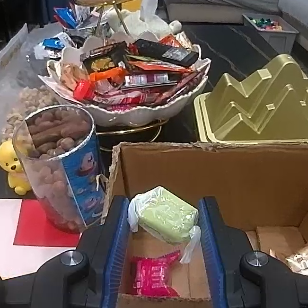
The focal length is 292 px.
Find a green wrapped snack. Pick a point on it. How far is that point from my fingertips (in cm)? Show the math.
Where the fingertips would meet: at (163, 206), depth ~ 13.1 cm
Green wrapped snack: at (167, 215), depth ~ 11.7 cm
Forward = object depth - fingertip depth = 11.7 - 13.1 = -1.4 cm
Right of the fingertips ~ 0.2 cm
Down from the fingertips ~ 0.0 cm
Straight-line distance = sqrt(forward**2 + right**2 + down**2) = sqrt((-1.4)**2 + 0.2**2 + 0.0**2) = 1.4 cm
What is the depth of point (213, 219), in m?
0.101
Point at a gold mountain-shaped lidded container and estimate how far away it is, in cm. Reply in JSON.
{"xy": [269, 106], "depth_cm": 33.2}
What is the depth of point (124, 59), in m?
0.505
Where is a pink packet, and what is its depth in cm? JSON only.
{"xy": [155, 274], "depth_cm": 27.6}
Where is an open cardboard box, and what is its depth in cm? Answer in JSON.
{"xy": [242, 173], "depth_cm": 28.5}
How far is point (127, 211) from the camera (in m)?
0.116
